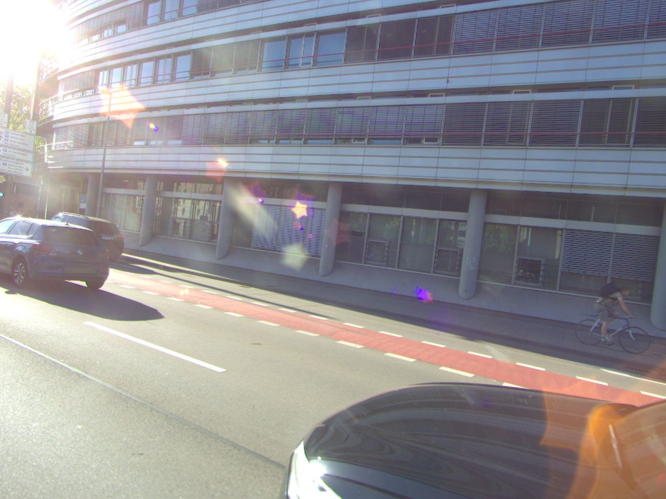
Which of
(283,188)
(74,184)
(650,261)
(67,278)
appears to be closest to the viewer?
(67,278)

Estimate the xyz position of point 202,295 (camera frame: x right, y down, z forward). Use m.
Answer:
(-3.67, 1.26, 11.63)

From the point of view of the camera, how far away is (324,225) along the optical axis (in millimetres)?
18512

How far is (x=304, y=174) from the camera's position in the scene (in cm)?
1789

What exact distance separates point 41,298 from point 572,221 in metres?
15.5

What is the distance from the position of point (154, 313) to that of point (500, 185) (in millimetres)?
11808

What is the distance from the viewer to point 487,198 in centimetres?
1522

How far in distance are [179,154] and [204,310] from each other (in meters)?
14.6

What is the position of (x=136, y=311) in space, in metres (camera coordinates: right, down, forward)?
(-3.83, 1.16, 8.07)

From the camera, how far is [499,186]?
47.3 feet

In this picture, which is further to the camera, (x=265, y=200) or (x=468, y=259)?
(x=265, y=200)

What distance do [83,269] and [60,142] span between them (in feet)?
80.7

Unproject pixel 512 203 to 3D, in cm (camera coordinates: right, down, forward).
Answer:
(676, -165, 1536)

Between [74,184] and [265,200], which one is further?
[74,184]

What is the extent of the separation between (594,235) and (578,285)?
172 centimetres

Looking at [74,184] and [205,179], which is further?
[74,184]

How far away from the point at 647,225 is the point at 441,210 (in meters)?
6.84

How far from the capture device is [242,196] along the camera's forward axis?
827 inches

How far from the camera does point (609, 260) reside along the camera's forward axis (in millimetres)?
13778

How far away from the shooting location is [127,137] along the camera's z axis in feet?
78.3

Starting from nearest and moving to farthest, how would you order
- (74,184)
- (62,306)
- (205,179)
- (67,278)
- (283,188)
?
1. (62,306)
2. (67,278)
3. (283,188)
4. (205,179)
5. (74,184)

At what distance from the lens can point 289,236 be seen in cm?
1939

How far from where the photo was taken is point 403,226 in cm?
1714
